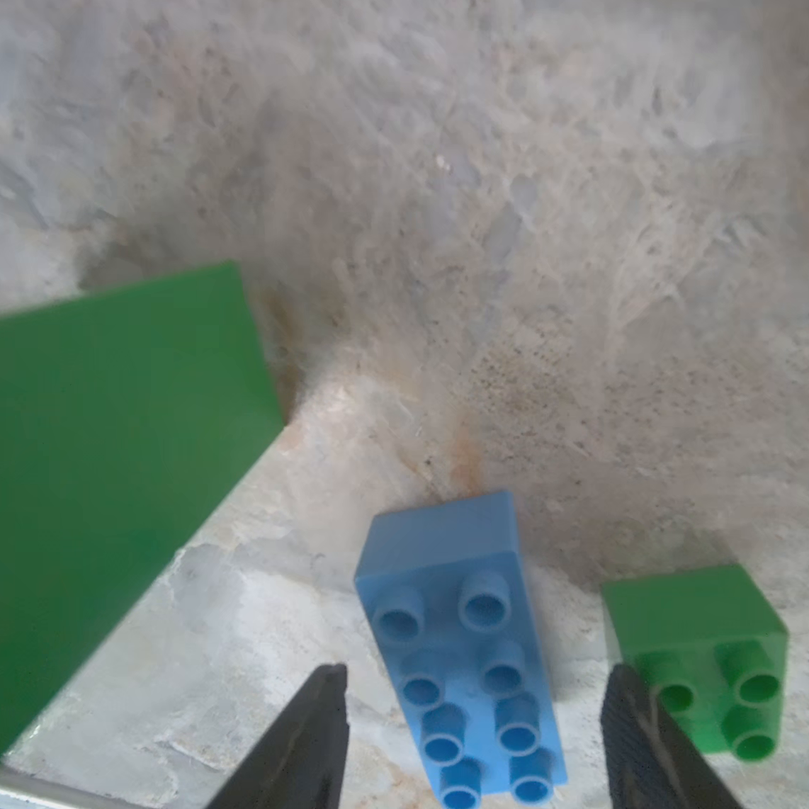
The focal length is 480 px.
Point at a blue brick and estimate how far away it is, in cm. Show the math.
Position in the image: (441, 569)
Opposite edges: (389, 673), (538, 643)
Size in pixels = √((538 − 389)² + (673 − 643)²) = 152 px
Physical size ≈ 2.9 cm
Distance from the camera = focal length × physical size ÷ size in pixels = 480 × 2.9 ÷ 152 = 9.2 cm
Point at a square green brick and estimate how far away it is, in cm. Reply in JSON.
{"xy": [700, 633], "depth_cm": 9.4}
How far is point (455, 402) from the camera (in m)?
0.096
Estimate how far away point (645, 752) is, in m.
0.072
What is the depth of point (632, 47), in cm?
7.4
